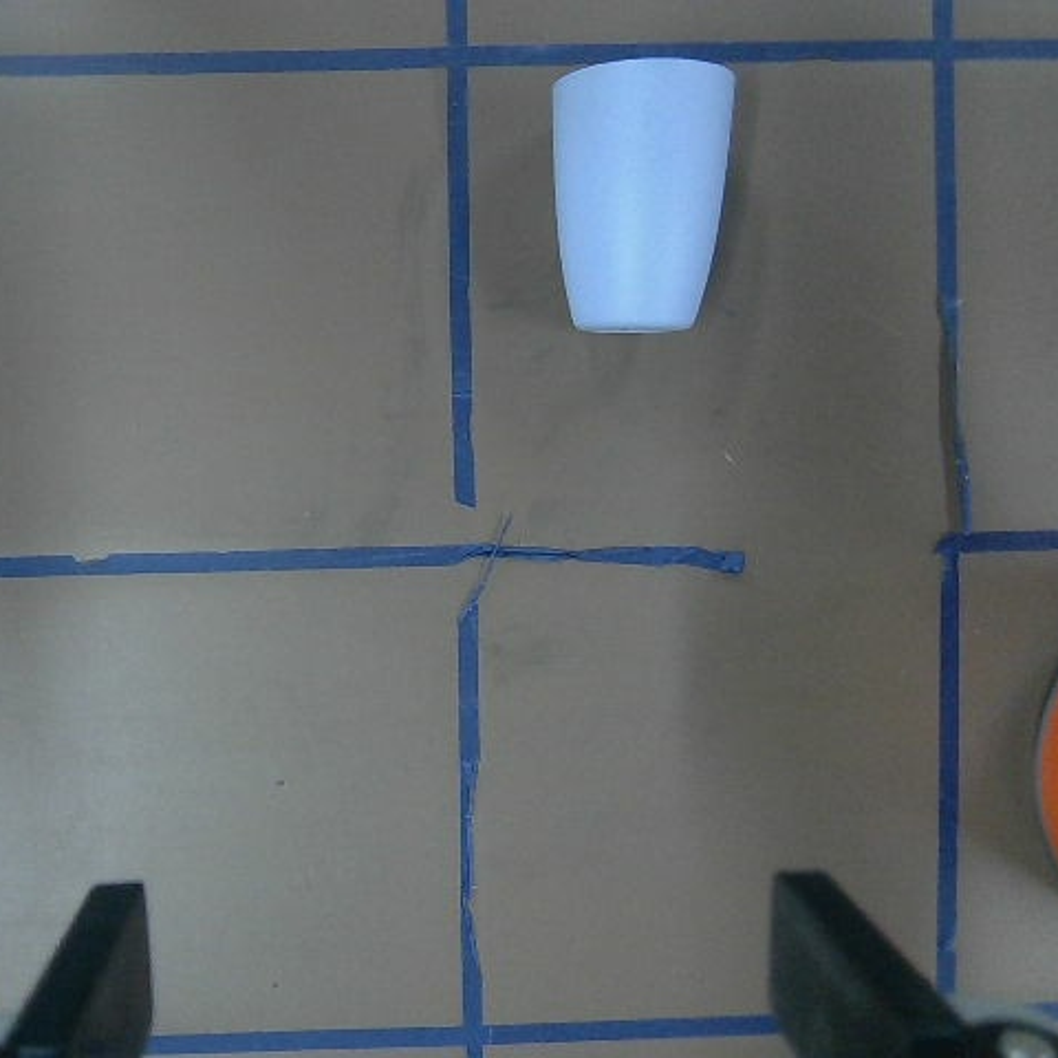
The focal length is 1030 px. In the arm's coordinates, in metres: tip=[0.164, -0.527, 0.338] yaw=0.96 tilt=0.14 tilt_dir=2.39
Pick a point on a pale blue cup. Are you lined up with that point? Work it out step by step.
Pale blue cup: at (640, 122)
Spot straight below the gripper: (392, 665)
Gap right in the image ~ 0.108 m
Gap up in the image ~ 0.233 m
Image right, in the arm's axes = (cos(yaw), sin(yaw)) = (cos(0.96), sin(0.96)) = (0.574, 0.819)
Image up, in the arm's axes = (-sin(yaw), cos(yaw)) = (-0.819, 0.574)
Move = gap right * image right + gap up * image up = 0.108 * (0.574, 0.819) + 0.233 * (-0.819, 0.574) = (-0.129, 0.222) m
Target = tip + move = (0.164, -0.527) + (-0.129, 0.222) = (0.035, -0.305) m
Distance to move = sqrt((-0.129)**2 + 0.222**2) = 0.257 m
Lined up (within 0.02 m)? 0.257 >= 0.02, so no
